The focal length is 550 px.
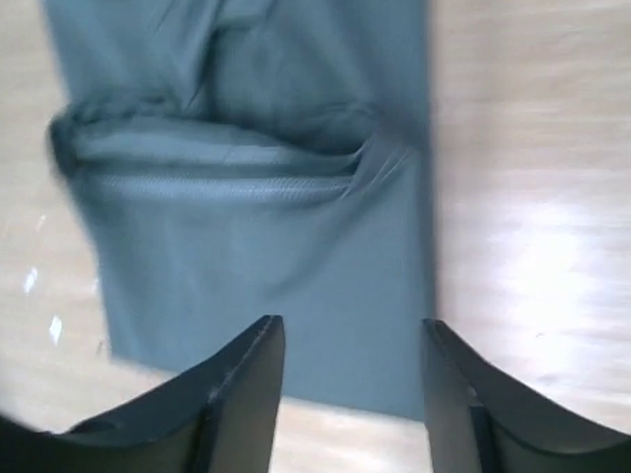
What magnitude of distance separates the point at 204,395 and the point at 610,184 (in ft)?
0.681

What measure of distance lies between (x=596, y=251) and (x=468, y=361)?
0.557ft

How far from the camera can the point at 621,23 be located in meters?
0.208

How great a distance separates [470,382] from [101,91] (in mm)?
314

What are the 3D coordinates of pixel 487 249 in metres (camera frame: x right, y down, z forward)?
(0.084, 0.006, 0.262)

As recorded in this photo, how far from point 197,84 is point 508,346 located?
8.32 inches

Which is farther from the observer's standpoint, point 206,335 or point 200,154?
point 206,335

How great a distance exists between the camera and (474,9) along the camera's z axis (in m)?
0.232

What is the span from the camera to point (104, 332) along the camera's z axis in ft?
1.372

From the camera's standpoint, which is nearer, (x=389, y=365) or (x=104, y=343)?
(x=389, y=365)

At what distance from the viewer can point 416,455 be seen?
32.2cm

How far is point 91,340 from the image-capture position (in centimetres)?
42.9

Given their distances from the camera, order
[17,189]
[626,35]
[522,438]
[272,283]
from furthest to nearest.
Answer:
1. [17,189]
2. [272,283]
3. [626,35]
4. [522,438]

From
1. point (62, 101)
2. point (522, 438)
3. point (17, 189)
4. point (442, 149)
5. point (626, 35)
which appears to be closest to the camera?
point (522, 438)

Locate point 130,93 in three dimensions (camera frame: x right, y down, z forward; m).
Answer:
(-0.107, -0.083, 0.330)

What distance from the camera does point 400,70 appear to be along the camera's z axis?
249mm

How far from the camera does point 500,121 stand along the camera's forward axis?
24.1 cm

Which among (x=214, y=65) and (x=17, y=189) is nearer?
(x=214, y=65)

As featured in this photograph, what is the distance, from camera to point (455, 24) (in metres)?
0.237

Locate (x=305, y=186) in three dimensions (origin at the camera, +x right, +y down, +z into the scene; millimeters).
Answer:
(-5, -25, 285)

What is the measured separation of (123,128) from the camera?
0.323 metres

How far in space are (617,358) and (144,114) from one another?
0.282m

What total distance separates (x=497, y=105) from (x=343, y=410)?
0.203m
